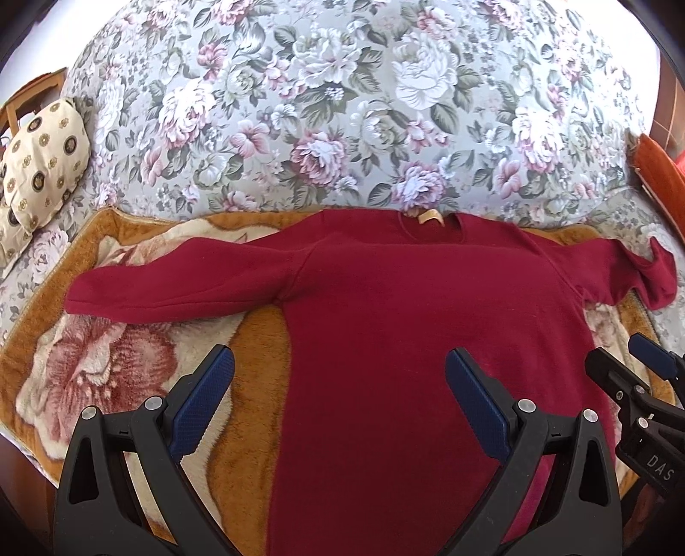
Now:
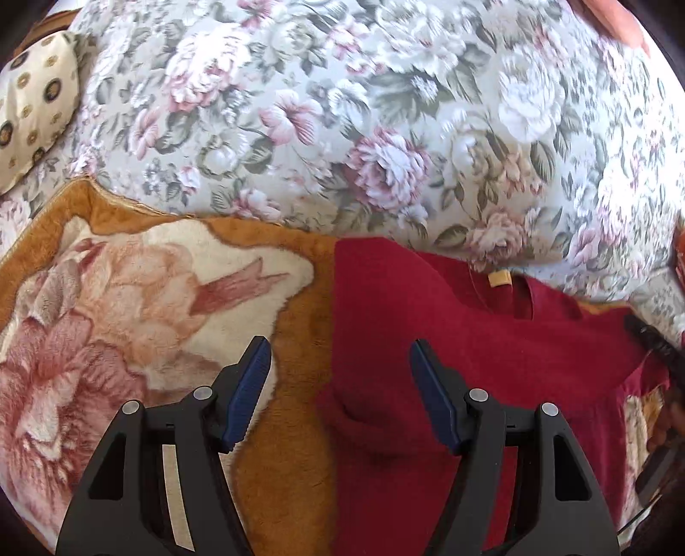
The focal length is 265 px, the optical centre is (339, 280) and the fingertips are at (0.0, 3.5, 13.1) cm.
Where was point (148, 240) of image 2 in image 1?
[168, 236]
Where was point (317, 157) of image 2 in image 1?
[272, 160]
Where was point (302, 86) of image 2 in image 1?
[253, 115]
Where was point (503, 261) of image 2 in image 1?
[431, 204]
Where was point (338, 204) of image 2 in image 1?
[293, 188]
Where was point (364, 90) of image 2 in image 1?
[293, 108]
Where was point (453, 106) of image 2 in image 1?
[357, 100]
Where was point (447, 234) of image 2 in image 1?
[375, 192]
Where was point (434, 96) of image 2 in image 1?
[342, 97]
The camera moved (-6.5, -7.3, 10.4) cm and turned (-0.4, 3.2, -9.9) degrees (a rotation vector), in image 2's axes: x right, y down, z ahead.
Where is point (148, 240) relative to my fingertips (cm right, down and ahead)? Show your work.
Match in image 1: (168, 236)
Lens distortion: too large to triangulate
Depth by eye ≈ 22.3 cm
Right of the camera ≈ -20.0 cm
Down from the camera ≈ -4.3 cm
Offset = (right, down, depth) − fingertips = (-20.0, -4.3, 22.3) − (0.0, 3.5, 13.1) = (-20.0, -7.8, 9.2) cm
Between the fingers? no
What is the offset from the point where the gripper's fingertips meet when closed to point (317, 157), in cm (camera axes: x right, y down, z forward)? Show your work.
Match in image 1: (272, 160)
Lens distortion: too large to triangulate
Depth by eye ≈ 24.4 cm
Right of the camera ≈ -2.2 cm
Down from the camera ≈ -12.4 cm
Offset = (right, down, depth) − fingertips = (-2.2, -12.4, 24.4) − (0.0, 3.5, 13.1) = (-2.2, -15.9, 11.3) cm
Between the fingers? no
